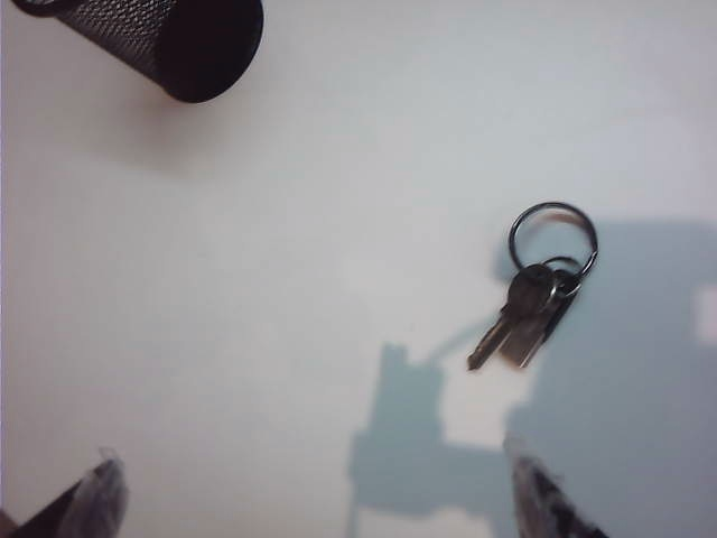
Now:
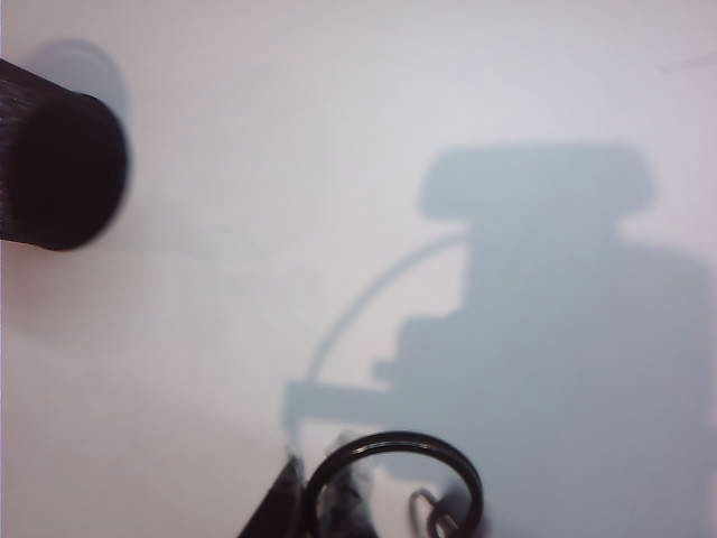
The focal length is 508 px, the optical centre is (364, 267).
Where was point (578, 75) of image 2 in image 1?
out of view
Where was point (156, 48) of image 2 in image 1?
out of view
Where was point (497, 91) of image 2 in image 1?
out of view
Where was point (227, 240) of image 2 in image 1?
[332, 80]
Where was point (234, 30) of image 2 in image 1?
out of view
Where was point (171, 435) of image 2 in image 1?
[278, 247]
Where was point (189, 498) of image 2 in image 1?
[291, 297]
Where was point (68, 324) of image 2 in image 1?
[193, 166]
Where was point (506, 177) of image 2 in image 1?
out of view
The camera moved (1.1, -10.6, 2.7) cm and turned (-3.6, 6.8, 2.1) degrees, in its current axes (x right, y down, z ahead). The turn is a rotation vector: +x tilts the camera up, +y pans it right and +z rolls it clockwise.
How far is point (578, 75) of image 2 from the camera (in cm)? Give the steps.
In image 1: out of view, so can't triangulate
Estimated depth ≈ 20.3 cm
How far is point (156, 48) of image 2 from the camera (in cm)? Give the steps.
In image 1: out of view, so can't triangulate
Estimated depth ≈ 26.6 cm
